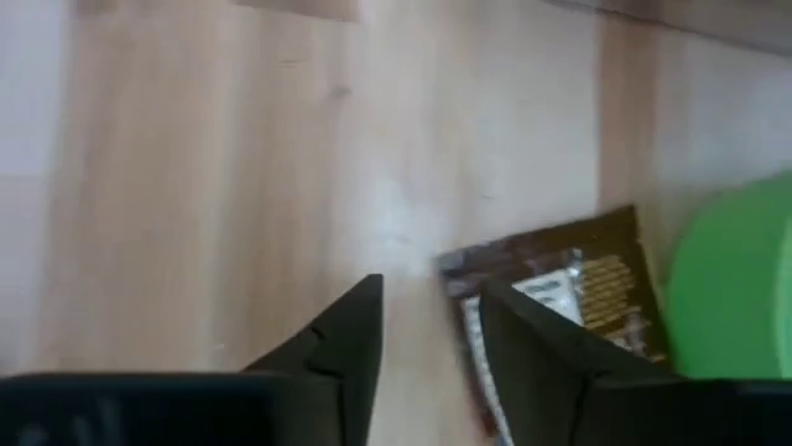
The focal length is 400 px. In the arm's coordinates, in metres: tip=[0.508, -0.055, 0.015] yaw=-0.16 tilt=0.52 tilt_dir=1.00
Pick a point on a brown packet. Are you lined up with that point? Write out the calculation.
Brown packet: pixel (573, 264)
Spot straight below the gripper: (413, 289)
Offset right in the image ~ 0.058 m
Offset up in the image ~ 0.008 m
Image right, in the arm's axes = (cos(yaw), sin(yaw)) = (cos(-0.16), sin(-0.16)) = (0.987, -0.159)
Image up, in the arm's axes = (-sin(yaw), cos(yaw)) = (0.159, 0.987)
Move = offset right * image right + offset up * image up = 0.058 * (0.987, -0.159) + 0.008 * (0.159, 0.987) = (0.059, -0.001) m
Target = tip + move = (0.508, -0.055) + (0.059, -0.001) = (0.567, -0.056) m
Distance to move = sqrt(0.059**2 + (-0.001)**2) = 0.059 m
Lined up (within 0.02 m)? 0.059 >= 0.02, so no
